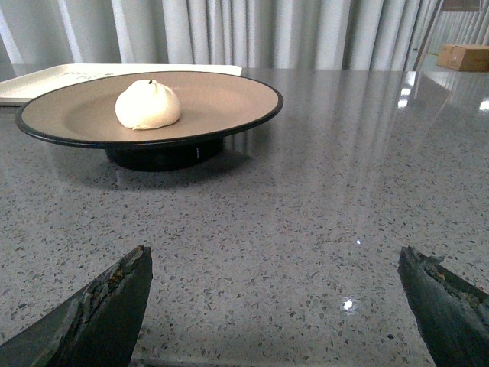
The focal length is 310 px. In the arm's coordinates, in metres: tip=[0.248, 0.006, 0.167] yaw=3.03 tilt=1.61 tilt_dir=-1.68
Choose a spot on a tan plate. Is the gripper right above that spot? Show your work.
Tan plate: at (223, 105)
Going straight down, the gripper lands at: (267, 352)
Error right in the image: about -0.032 m
Error up in the image: about 0.254 m
Image right, in the arm's axes = (cos(yaw), sin(yaw)) = (cos(3.03), sin(3.03)) = (-0.994, 0.111)
Image up, in the arm's axes = (-sin(yaw), cos(yaw)) = (-0.111, -0.994)
Move = error right * image right + error up * image up = -0.032 * (-0.994, 0.111) + 0.254 * (-0.111, -0.994) = (0.004, -0.256) m
Goal = tip + move = (0.248, 0.006) + (0.004, -0.256) = (0.252, -0.250) m
Distance to move = sqrt(0.004^2 + (-0.256)^2) = 0.256 m
Lined up (within 0.02 m)? 0.256 >= 0.02, so no
